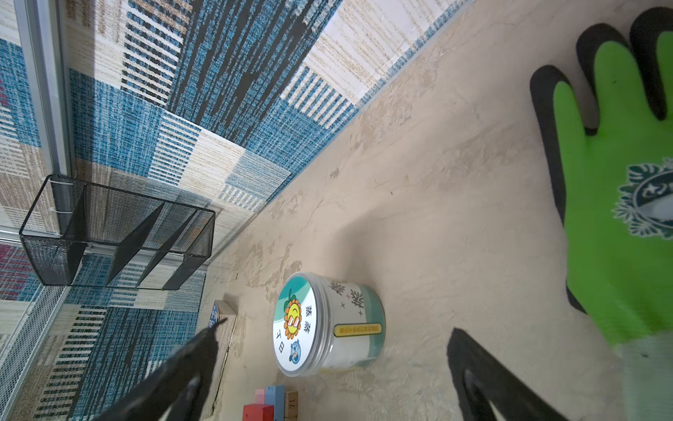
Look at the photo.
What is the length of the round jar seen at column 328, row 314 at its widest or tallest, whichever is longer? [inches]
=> Approximately 4.5 inches.
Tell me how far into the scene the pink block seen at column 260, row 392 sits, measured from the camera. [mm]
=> The depth is 335 millimeters.
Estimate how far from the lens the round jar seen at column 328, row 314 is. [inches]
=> Around 7.9 inches.
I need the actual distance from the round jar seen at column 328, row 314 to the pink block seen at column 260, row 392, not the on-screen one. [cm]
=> Close to 22.9 centimeters.
